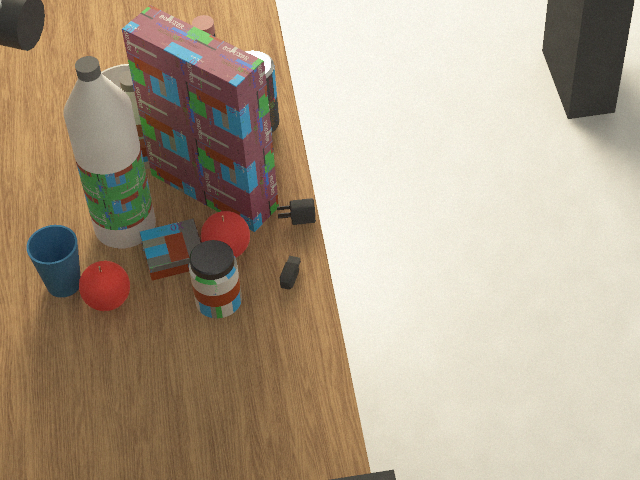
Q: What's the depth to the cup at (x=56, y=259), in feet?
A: About 6.2 feet
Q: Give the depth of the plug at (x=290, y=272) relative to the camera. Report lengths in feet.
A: About 6.1 feet
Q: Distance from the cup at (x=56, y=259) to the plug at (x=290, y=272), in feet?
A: About 1.1 feet
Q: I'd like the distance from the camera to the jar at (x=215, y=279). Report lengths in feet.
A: About 5.8 feet
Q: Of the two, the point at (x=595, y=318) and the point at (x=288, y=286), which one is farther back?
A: The point at (x=595, y=318)
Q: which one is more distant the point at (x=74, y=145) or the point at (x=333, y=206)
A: The point at (x=333, y=206)
